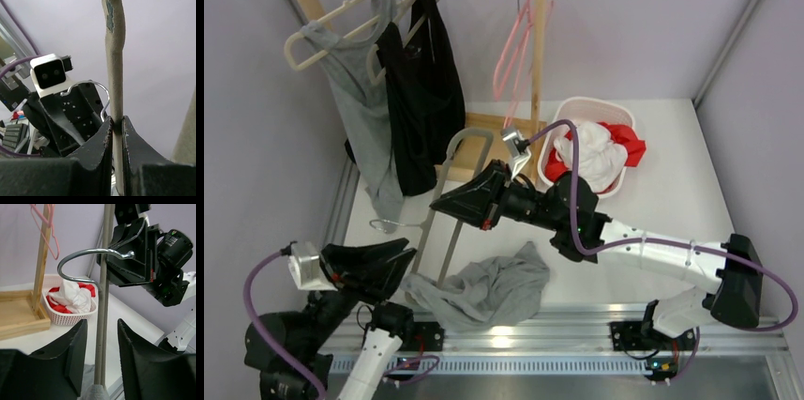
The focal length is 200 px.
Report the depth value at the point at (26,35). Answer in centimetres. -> About 65.5 cm
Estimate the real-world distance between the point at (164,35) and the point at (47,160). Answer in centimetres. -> About 56.2 cm
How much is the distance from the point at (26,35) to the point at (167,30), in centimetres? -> About 42.6 cm
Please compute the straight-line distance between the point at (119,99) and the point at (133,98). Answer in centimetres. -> About 53.8 cm
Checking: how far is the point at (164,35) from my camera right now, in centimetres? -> About 53.4 cm
